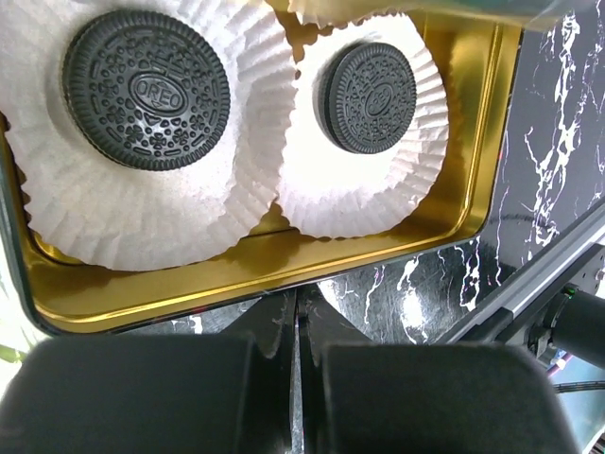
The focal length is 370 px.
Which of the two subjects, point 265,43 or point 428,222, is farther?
point 428,222

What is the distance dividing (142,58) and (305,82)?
5.3 cm

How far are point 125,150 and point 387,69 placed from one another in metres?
0.095

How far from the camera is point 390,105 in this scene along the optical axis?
139mm

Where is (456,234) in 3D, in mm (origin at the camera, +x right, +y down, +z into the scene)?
(66, 2, 160)

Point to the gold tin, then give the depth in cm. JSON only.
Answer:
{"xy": [236, 274], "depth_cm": 11.6}

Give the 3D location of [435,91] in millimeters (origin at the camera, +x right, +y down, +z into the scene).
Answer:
(56, -59, 155)

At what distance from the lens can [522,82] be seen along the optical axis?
244mm

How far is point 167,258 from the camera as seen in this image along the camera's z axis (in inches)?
4.51

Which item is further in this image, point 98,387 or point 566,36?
point 566,36

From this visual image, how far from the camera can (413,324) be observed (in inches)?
9.98

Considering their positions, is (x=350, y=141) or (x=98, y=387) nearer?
(x=98, y=387)

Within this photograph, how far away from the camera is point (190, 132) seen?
0.353 ft

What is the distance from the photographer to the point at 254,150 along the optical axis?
0.124 m

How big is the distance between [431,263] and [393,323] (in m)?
0.047

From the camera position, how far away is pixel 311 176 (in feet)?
0.451

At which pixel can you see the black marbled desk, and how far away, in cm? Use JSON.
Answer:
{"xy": [557, 142], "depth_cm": 29.4}

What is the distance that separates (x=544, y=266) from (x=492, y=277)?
10.0 cm

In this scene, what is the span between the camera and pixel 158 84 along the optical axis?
102mm
